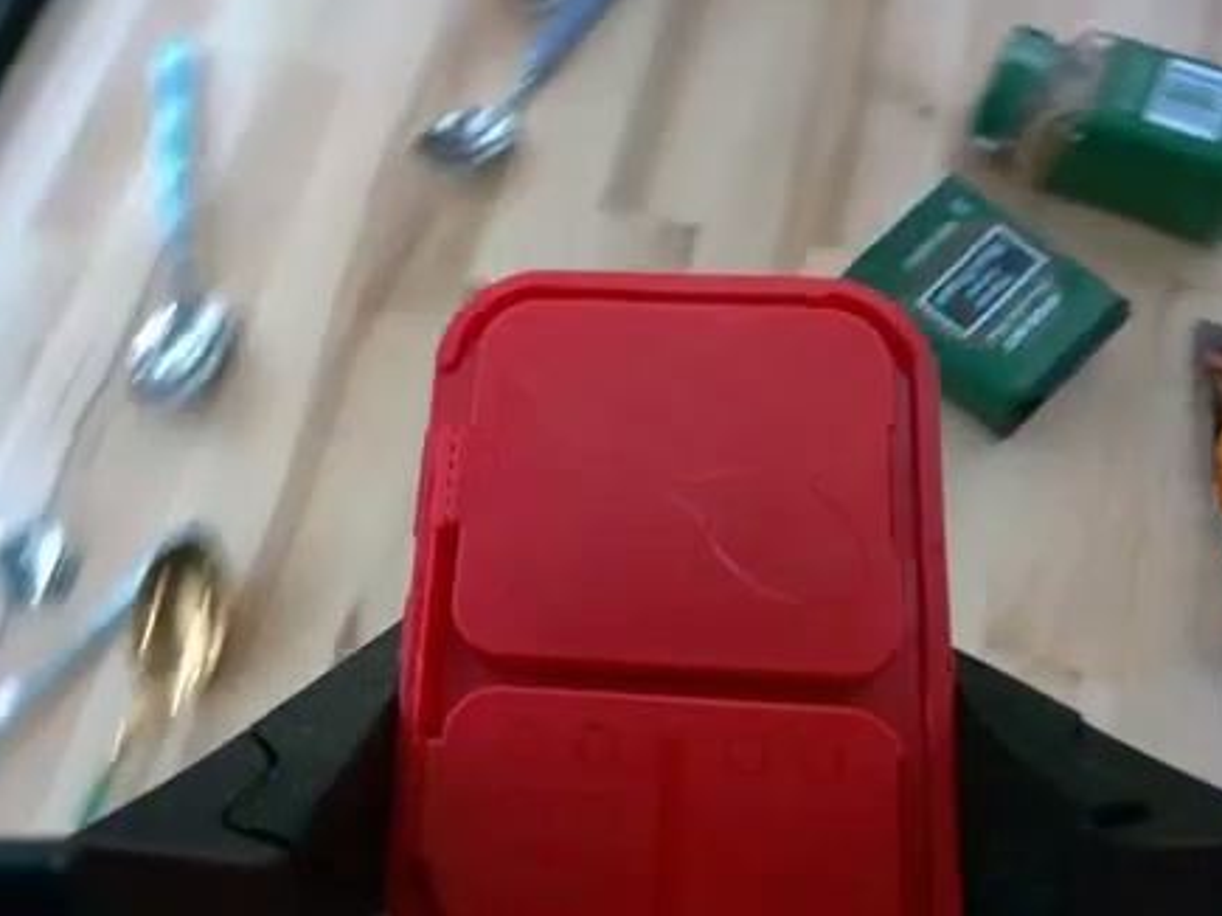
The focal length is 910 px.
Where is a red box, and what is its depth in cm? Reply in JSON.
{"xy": [678, 805], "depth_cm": 7.1}
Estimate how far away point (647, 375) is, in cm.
8.1
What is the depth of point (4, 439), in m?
0.389
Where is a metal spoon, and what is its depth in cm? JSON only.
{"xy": [470, 139], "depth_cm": 39.3}
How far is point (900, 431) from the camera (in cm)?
8.0
